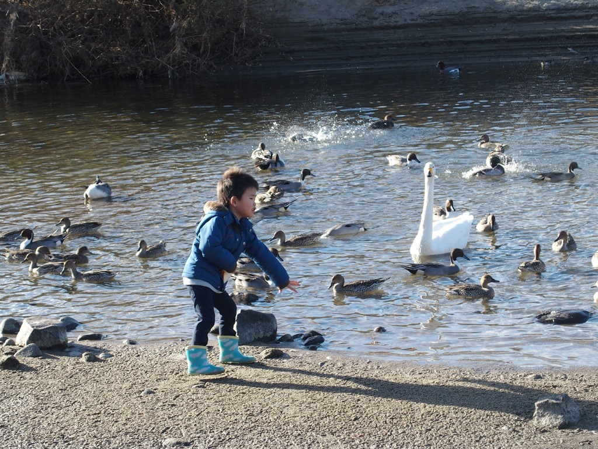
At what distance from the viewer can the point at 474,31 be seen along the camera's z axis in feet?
109

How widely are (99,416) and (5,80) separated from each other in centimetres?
3064

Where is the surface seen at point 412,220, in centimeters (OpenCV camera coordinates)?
(183, -6, 1204)

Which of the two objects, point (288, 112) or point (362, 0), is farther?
point (362, 0)

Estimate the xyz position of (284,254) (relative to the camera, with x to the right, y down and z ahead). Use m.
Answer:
(-0.22, 0.44, 10.88)

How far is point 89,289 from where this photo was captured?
9.64 meters

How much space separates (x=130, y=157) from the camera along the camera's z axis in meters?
17.7

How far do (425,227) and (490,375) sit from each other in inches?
174

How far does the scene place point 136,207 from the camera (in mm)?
13531

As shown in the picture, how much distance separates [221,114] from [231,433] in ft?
60.8

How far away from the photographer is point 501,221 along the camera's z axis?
11.7 metres

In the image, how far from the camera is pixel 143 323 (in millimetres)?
8203

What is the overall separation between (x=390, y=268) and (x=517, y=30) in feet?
84.6

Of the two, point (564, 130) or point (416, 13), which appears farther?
point (416, 13)

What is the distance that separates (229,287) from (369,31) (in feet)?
85.4

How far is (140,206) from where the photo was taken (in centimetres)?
1362

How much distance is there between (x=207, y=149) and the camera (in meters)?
18.2

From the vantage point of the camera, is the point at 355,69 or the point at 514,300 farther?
the point at 355,69

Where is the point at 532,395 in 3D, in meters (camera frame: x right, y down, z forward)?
(1.79, 1.31, 5.73)

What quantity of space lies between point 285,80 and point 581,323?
929 inches

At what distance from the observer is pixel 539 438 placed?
4980mm

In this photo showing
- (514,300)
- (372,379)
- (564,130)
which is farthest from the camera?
(564,130)

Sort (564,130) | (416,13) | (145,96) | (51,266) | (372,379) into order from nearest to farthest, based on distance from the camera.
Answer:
1. (372,379)
2. (51,266)
3. (564,130)
4. (145,96)
5. (416,13)
